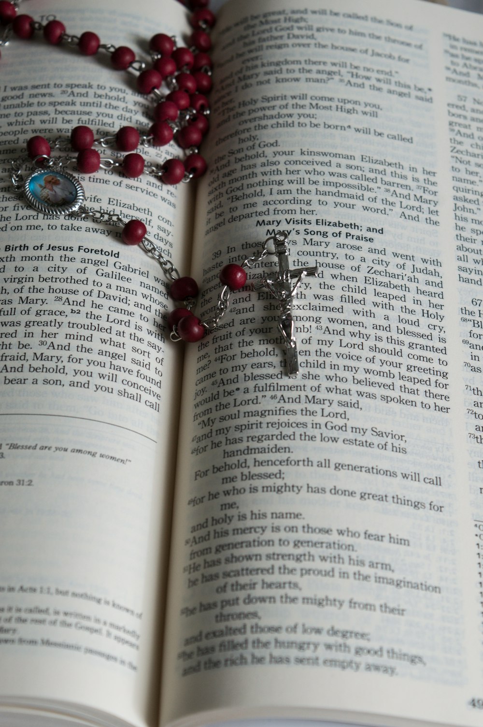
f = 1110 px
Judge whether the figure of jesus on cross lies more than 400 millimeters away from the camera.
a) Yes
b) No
b
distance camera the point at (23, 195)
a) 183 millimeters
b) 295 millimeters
b
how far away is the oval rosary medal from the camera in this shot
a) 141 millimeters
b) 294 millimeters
b
